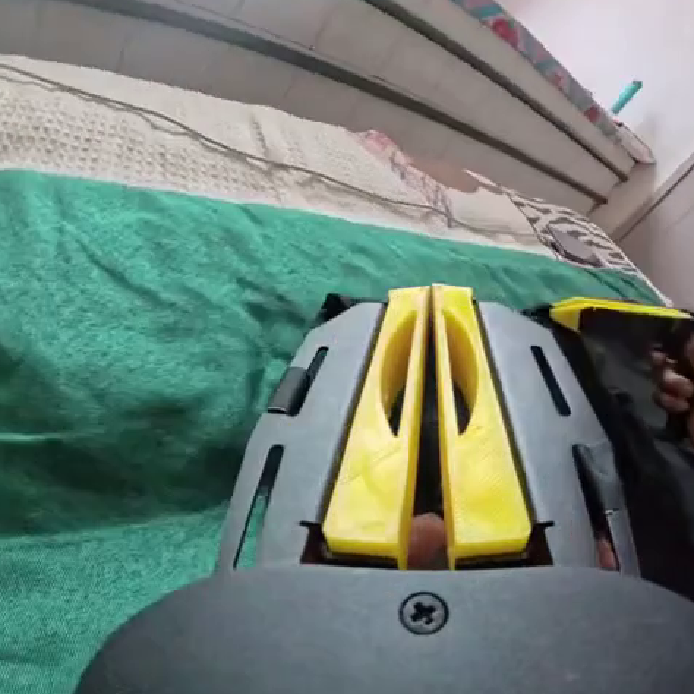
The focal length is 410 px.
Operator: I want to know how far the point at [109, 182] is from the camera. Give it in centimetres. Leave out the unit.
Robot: 27.3
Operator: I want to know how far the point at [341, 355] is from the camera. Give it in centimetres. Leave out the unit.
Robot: 9.8
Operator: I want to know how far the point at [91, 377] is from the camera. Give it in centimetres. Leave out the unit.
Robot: 19.2
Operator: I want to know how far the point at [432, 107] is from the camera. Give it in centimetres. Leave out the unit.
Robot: 124.7
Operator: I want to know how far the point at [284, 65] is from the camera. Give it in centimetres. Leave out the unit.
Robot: 97.0
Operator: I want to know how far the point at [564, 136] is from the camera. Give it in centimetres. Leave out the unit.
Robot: 159.8
